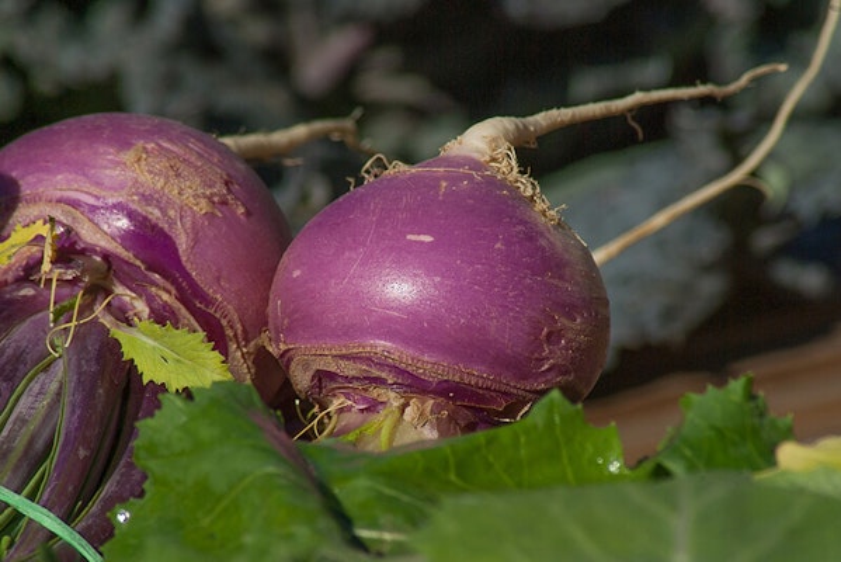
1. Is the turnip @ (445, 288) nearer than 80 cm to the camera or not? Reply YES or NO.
YES
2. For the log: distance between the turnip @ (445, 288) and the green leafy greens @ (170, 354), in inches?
2.7 in
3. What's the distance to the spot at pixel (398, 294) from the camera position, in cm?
41.1 cm
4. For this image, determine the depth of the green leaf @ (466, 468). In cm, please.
33.0 cm
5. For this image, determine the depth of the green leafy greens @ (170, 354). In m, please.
0.401 m
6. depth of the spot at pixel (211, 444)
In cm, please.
32.7 cm
